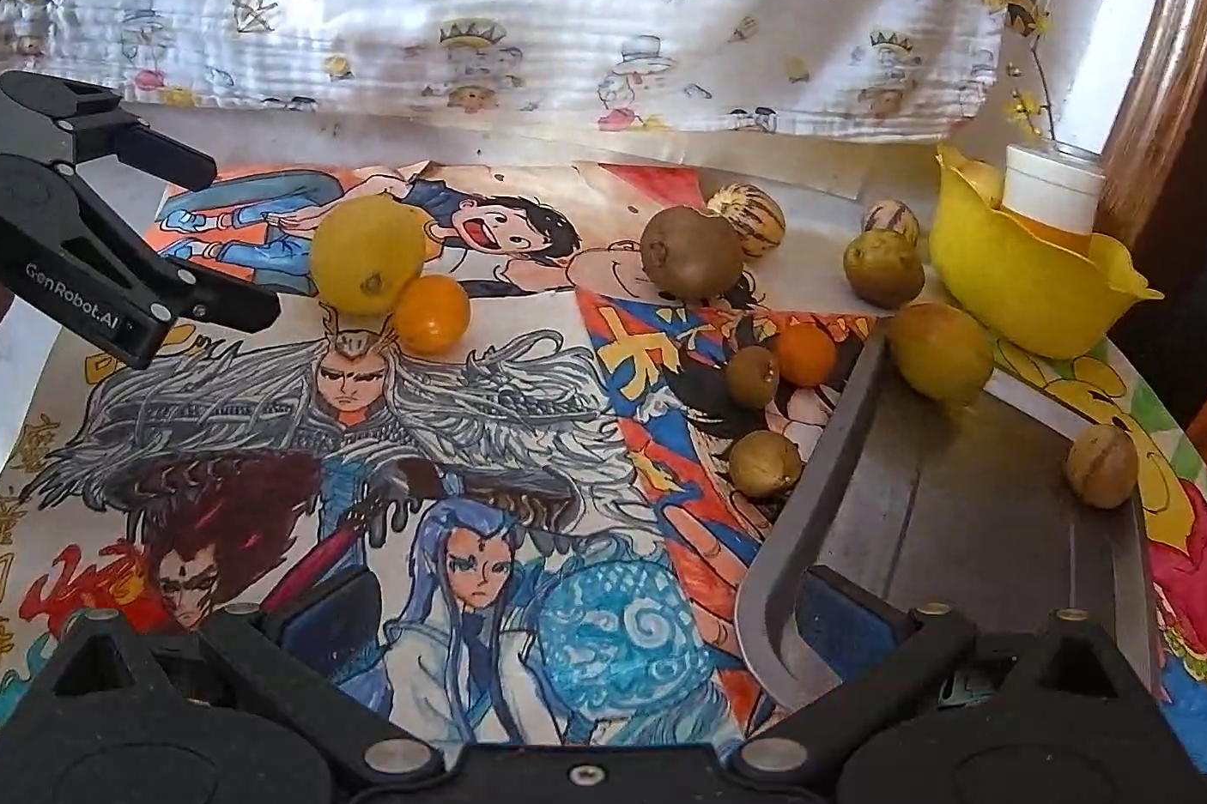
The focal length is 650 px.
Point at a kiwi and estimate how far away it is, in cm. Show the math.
Position in the image: (689, 250)
Opposite edges: (639, 240), (741, 272)
Size in the image = √((741 - 639)² + (272 - 240)²) = 107 px
Real size ≈ 5.9 cm
Depth = focal length · real size / size in the image = 650 · 5.9 / 107 = 35.8 cm
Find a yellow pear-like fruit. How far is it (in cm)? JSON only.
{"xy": [940, 351], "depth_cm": 30.8}
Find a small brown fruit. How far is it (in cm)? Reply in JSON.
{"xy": [1100, 465], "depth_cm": 27.0}
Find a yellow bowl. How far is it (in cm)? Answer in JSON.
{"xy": [1026, 279], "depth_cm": 36.2}
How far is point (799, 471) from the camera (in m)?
0.250
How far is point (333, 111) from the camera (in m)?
0.341
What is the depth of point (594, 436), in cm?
26.1
